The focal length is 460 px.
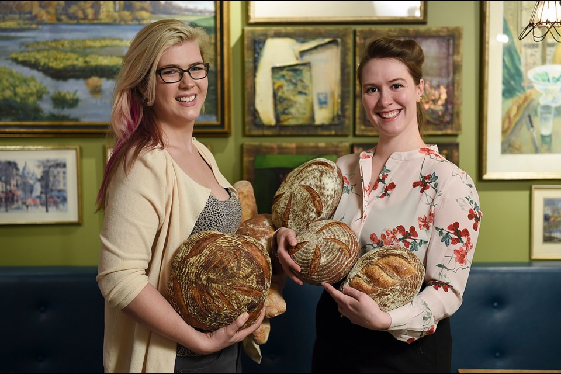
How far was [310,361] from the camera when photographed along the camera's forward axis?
2.08 meters

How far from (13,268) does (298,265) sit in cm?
158

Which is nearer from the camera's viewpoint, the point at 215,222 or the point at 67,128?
the point at 215,222

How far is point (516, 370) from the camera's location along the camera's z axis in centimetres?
202

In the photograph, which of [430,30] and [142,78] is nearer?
[142,78]

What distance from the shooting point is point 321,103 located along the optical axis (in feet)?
6.82

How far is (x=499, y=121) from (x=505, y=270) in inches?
25.8

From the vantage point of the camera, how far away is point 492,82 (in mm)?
2062

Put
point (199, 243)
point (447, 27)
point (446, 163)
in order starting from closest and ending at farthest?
1. point (199, 243)
2. point (446, 163)
3. point (447, 27)

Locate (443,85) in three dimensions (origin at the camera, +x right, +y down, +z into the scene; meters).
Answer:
(0.72, -0.45, 2.06)

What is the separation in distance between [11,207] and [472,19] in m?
2.23

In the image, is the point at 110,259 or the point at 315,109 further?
the point at 315,109

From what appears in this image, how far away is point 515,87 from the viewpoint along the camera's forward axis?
81.2 inches

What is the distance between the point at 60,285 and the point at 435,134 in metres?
1.78

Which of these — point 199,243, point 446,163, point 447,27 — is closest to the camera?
point 199,243

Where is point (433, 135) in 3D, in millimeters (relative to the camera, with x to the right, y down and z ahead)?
(687, -230, 2086)

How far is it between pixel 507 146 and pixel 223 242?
1.57 m

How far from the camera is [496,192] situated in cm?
212

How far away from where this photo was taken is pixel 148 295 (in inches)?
43.2

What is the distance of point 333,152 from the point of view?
2.09 m

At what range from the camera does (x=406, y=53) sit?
1.31 metres

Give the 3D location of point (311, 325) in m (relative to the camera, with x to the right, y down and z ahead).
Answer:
(0.14, 0.62, 2.06)

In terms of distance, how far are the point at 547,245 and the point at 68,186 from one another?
7.22ft
